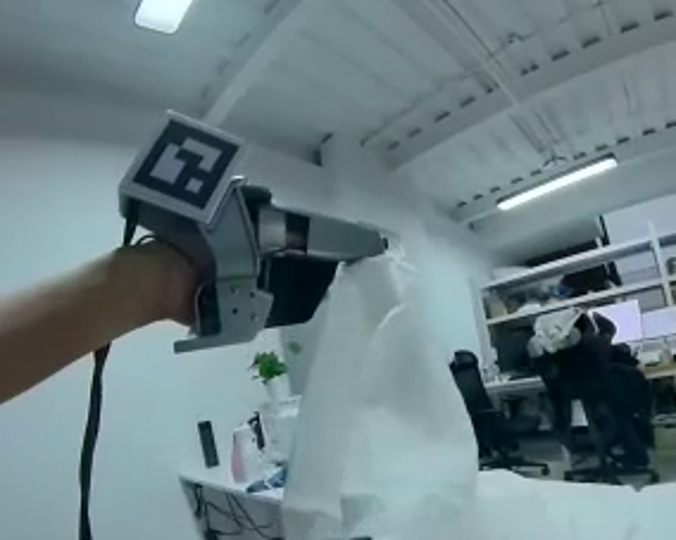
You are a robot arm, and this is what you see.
[request] Guess how far pixel (639, 417) is from the lens. (Unit: cm) Tell me briefly.
[reply] Its depth is about 136 centimetres.
[request] Guess how far pixel (498, 220) is from the lens. (Unit: cm) Tell me briefly.
[reply] Its depth is about 429 centimetres.
[request] Guess how far pixel (465, 181) is from the lens. (Unit: cm) Tell me briefly.
[reply] Its depth is about 373 centimetres.
[request] Guess how far pixel (174, 450) is from the lens. (Unit: cm) Tell me briefly.
[reply] Its depth is about 153 centimetres.
[request] Guess how far pixel (382, 174) is from the lens. (Unit: cm) Tell me briefly.
[reply] Its depth is about 303 centimetres.
